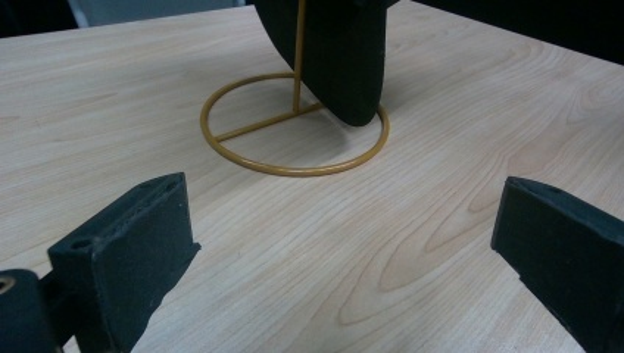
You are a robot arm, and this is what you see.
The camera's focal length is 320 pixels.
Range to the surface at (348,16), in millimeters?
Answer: Close to 187mm.
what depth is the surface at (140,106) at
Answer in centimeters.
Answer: Around 28.0cm.
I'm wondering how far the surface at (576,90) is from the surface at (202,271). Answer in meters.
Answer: Close to 0.435m.
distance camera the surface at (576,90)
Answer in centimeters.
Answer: Depth: 36.2cm.
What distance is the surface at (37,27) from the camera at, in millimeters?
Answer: 1554mm from the camera.
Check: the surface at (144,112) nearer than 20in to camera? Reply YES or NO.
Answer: YES.
